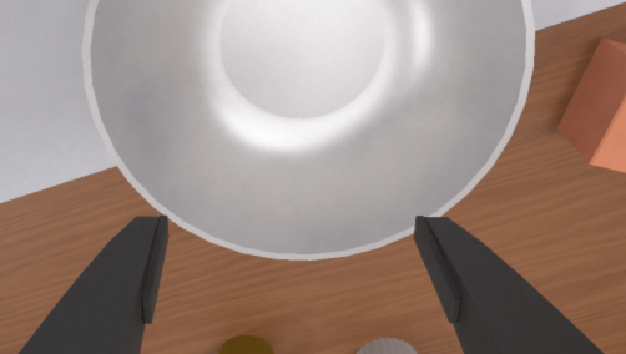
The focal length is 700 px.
[INFO] viewer distance to point (191, 57) (millimetres): 288
[INFO] point (90, 212) depth value (millimetres): 328
[INFO] farthest of point (533, 239) and the bowl at (308, 46): point (533, 239)
[INFO] front-most of point (231, 237), point (251, 329): point (231, 237)
[INFO] camera-to-point (116, 153) distance (millimetres): 269
[INFO] depth to point (201, 119) (millimetres): 298
[INFO] the bowl at (308, 46) / point (533, 239) distance (millimetres): 150
